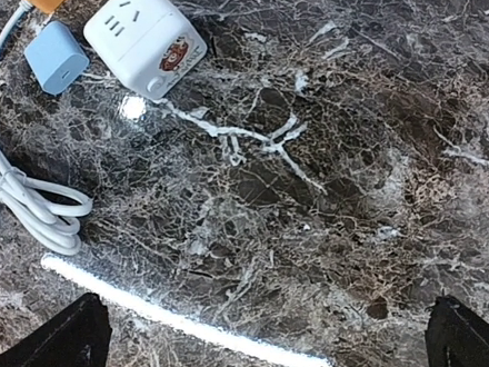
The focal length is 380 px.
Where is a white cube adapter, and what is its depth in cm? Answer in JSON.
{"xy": [141, 36], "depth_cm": 22.0}
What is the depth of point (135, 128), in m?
0.273
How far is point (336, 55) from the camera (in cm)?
26.6
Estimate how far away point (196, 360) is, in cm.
24.5
